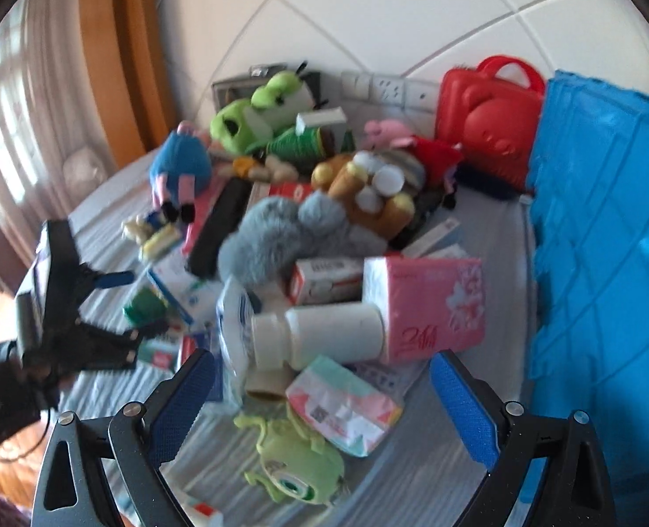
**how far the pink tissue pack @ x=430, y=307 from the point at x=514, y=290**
19.0cm

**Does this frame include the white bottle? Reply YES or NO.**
YES

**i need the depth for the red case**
39.3cm

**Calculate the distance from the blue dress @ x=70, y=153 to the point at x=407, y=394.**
not visible

